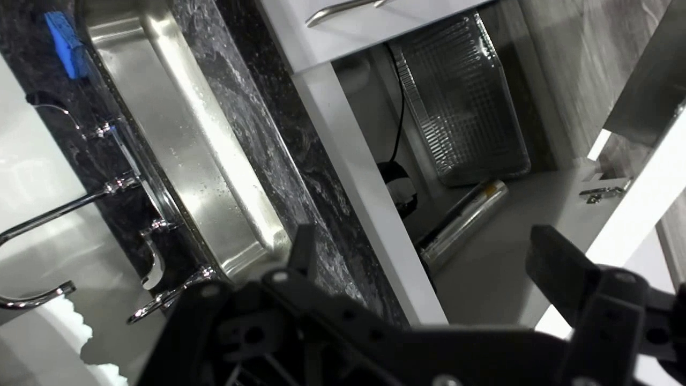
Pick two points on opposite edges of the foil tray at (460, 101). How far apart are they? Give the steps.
Actual size ~ 31.2 cm
Opposite edges: (413, 120), (509, 88)
Size in the image = sqrt((509 - 413)**2 + (120 - 88)**2) = 101 px
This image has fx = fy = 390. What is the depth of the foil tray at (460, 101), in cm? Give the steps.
Distance from the camera = focal length * actual size / size in the image = 390 * 31.2 / 101 = 120.5 cm
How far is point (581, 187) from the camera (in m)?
0.861
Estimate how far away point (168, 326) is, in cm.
9.4
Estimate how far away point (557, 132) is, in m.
0.990
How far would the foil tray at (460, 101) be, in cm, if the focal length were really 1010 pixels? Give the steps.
Distance from the camera = focal length * actual size / size in the image = 1010 * 31.2 / 101 = 312.0 cm
